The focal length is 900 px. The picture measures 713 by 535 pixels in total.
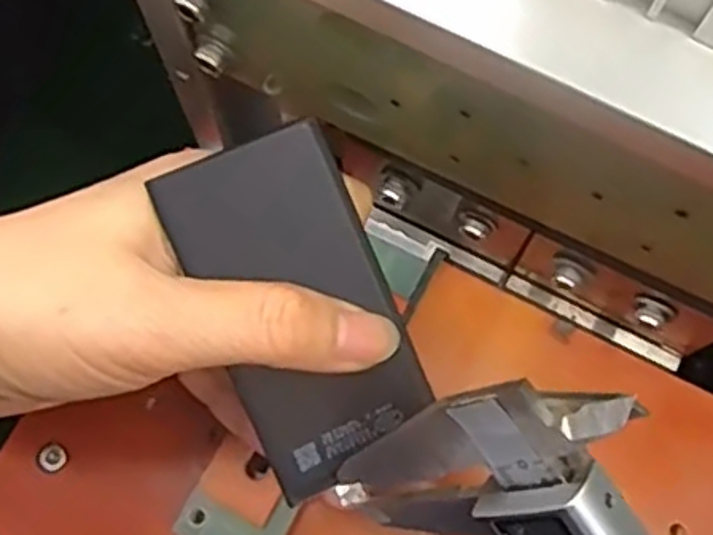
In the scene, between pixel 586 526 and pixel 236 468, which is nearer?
pixel 586 526

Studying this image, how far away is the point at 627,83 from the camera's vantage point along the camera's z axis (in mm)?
167

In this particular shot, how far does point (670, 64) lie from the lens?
0.547 ft

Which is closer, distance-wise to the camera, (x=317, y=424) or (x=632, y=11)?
(x=632, y=11)

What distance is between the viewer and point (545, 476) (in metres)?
0.180

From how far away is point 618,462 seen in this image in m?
0.273

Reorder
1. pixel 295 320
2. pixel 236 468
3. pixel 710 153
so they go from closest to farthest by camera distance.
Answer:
pixel 710 153
pixel 295 320
pixel 236 468

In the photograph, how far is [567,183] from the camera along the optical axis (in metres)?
0.206

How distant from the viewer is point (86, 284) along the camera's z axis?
0.200m

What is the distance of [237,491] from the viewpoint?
26.4cm

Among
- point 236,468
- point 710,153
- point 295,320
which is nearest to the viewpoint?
point 710,153

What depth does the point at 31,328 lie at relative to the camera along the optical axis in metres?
0.194

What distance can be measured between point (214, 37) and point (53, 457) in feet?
0.459

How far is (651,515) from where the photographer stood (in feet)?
0.893

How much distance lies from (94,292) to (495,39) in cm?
10.1

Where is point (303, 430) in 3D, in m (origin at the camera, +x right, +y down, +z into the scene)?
(-0.013, 0.040, 0.221)

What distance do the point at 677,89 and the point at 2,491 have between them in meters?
0.227

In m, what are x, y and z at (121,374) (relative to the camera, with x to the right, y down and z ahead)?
(-0.052, 0.024, 0.202)

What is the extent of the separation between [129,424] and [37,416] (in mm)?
28

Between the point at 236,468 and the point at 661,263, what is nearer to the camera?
the point at 661,263

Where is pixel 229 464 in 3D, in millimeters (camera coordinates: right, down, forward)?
(-37, 58, 267)

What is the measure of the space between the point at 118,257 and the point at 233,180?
0.104 feet

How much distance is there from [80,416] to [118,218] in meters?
0.096
